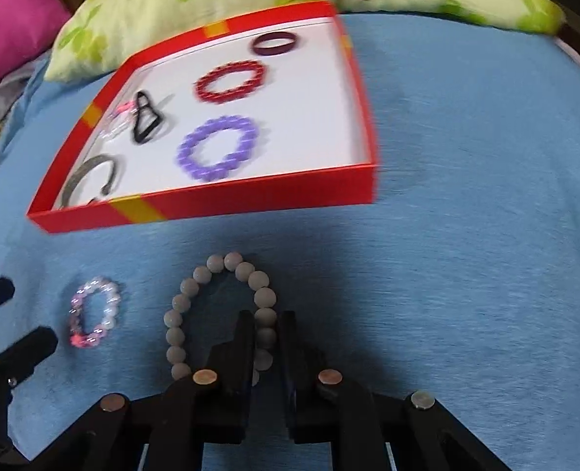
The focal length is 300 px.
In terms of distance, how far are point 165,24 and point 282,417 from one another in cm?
43.5

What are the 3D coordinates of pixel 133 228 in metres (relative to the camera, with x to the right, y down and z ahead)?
(-0.103, -0.005, 0.181)

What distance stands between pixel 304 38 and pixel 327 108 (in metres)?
0.129

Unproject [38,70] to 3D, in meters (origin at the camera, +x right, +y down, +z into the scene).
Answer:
(-0.568, -0.393, 0.431)

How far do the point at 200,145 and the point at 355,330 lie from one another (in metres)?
0.160

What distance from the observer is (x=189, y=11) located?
293mm

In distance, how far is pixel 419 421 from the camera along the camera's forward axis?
6.1 centimetres

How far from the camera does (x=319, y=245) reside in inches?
5.90

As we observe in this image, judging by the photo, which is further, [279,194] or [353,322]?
[279,194]

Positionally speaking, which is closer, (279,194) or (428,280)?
(428,280)

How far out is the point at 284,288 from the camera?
0.142 metres

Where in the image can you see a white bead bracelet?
(219, 311)

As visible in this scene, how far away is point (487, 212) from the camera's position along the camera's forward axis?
14.1 centimetres

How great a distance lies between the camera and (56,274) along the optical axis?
7.04 inches

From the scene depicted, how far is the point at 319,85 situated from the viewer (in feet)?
0.696

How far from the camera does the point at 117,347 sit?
0.142 meters

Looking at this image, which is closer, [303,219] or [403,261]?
[403,261]

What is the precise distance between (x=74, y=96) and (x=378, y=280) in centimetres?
54.9
